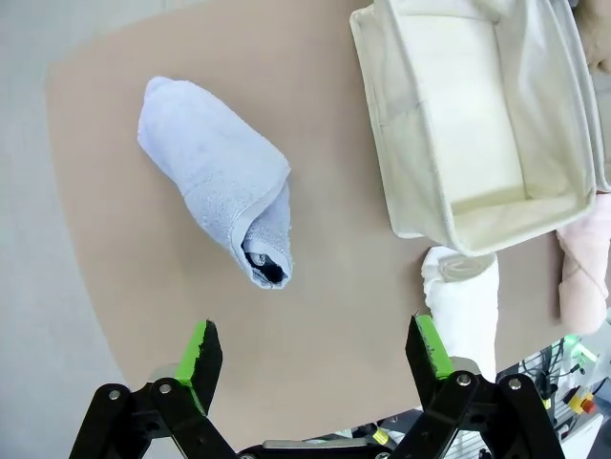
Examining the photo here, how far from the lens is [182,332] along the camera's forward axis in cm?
39.5

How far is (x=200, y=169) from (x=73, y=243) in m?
0.24

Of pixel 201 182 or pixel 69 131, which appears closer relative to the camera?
pixel 201 182

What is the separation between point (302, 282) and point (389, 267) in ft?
0.35

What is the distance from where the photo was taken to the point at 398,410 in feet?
1.50

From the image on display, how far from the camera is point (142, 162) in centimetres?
35.2

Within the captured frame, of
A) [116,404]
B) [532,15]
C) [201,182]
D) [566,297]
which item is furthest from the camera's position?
[566,297]

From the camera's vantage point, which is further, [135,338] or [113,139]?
[135,338]

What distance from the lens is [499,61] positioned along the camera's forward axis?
0.37m

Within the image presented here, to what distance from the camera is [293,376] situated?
0.42 m

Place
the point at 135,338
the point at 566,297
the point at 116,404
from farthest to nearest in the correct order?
the point at 566,297 → the point at 135,338 → the point at 116,404

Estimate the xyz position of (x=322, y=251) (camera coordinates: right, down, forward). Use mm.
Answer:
(21, 20, 395)

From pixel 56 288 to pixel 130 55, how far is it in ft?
1.28

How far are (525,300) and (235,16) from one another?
55.7 cm

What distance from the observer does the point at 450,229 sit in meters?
0.26

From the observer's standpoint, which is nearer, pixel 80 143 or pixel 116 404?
pixel 116 404

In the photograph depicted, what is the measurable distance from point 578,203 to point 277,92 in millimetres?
362

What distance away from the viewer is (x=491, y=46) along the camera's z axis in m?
0.36

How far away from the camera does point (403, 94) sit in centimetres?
27.5

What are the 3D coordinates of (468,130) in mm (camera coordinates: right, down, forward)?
(203, -127, 383)

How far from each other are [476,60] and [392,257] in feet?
0.91

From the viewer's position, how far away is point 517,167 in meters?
0.40

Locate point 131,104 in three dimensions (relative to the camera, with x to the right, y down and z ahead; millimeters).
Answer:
(-195, -145, 339)
